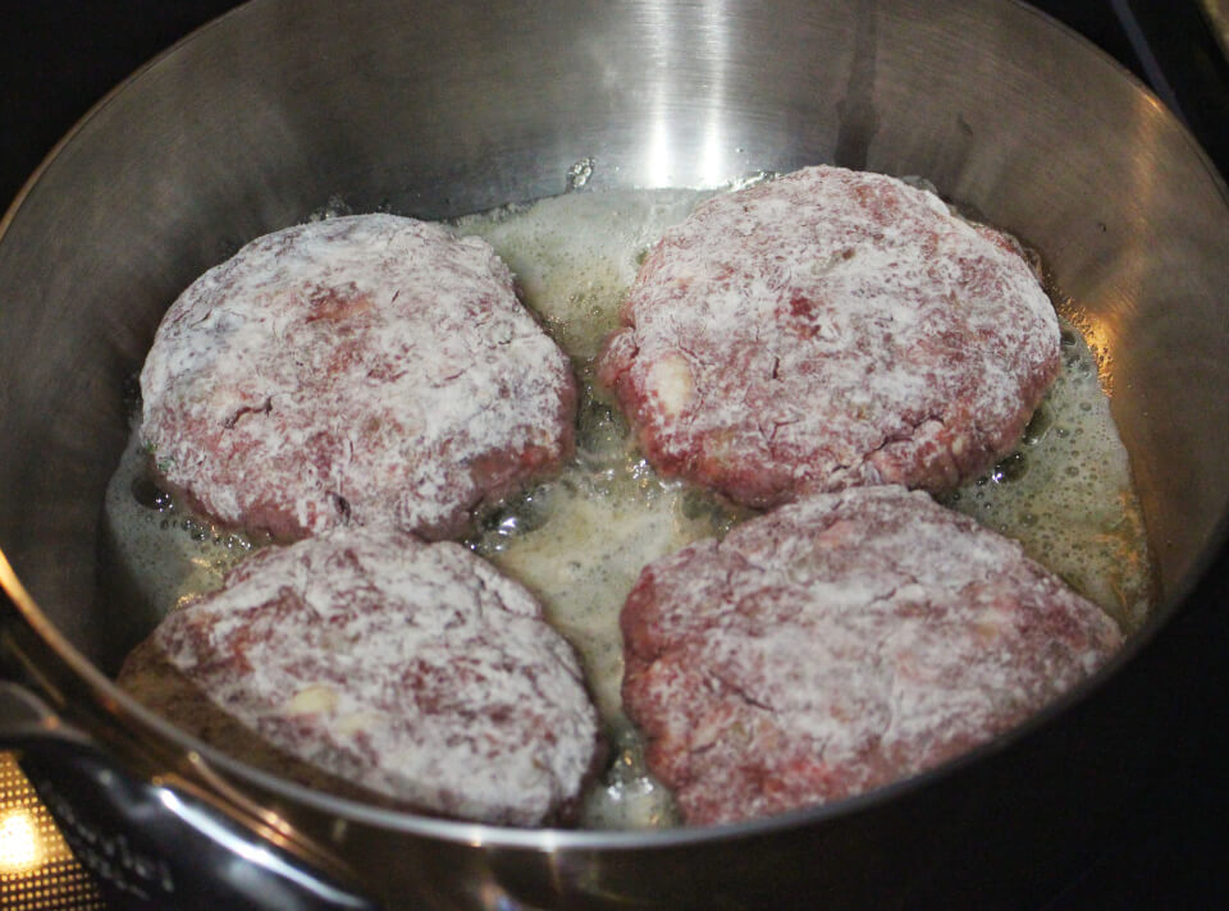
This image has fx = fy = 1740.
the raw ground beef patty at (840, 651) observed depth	36.1 centimetres
